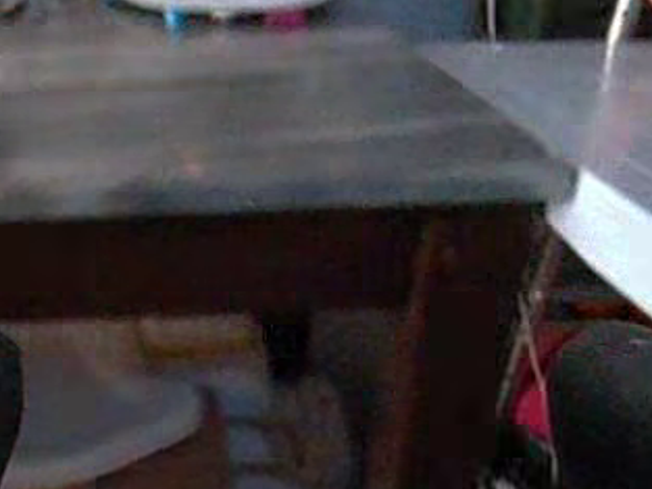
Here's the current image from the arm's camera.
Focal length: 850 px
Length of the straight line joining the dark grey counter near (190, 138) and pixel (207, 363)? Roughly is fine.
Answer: Somewhere around 52 cm.
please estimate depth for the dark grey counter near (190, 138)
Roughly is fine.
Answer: Its depth is about 45 cm.
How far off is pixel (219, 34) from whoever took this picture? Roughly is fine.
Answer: It's roughly 68 cm from the lens.
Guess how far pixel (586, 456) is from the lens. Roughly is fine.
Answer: Maybe 9 cm.
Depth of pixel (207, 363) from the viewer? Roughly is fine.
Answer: The camera is 93 cm from pixel (207, 363).
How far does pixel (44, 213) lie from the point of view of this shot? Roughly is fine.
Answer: That's 38 cm.
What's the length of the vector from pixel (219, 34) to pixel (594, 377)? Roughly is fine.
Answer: Somewhere around 63 cm.
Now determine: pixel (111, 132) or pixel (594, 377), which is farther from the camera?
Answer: I'd go with pixel (111, 132).
